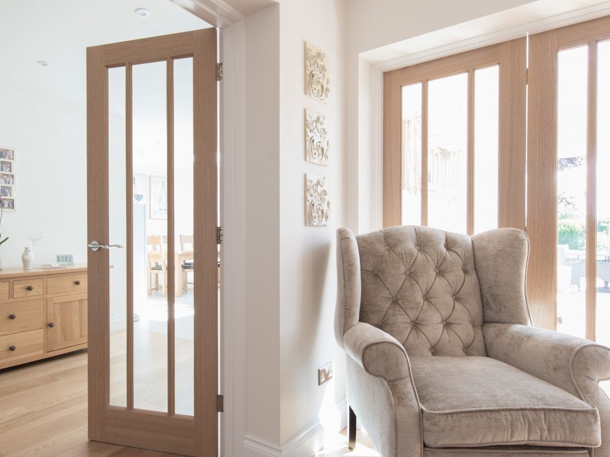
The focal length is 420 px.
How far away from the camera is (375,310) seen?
208 cm

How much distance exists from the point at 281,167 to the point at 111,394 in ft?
4.67

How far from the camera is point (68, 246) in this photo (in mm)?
4034

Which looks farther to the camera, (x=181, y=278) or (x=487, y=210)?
(x=487, y=210)

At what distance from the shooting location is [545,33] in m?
2.27

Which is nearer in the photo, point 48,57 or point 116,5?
point 116,5

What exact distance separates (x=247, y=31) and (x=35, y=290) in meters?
2.68

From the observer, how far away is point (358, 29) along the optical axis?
2491 millimetres

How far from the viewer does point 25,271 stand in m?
3.08

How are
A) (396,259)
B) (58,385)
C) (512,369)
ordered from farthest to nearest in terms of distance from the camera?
1. (58,385)
2. (396,259)
3. (512,369)

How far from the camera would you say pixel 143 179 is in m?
1.98

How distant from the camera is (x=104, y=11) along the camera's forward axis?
2.43 metres

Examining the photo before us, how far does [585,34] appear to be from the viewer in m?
2.20

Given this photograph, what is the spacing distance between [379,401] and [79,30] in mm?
2876

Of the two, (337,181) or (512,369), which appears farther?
(337,181)

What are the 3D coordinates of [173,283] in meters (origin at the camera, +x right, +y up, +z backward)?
(-0.66, -0.27, -1.98)

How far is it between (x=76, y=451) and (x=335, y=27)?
8.56ft

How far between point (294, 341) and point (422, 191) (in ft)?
3.78

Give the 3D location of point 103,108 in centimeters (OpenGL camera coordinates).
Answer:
(-105, 62, -202)

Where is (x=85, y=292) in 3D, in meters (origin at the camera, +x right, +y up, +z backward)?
(-2.02, -0.59, -3.54)

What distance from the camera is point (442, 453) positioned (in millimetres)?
1452

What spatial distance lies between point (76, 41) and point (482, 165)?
2.79 metres

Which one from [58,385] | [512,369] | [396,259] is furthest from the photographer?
[58,385]
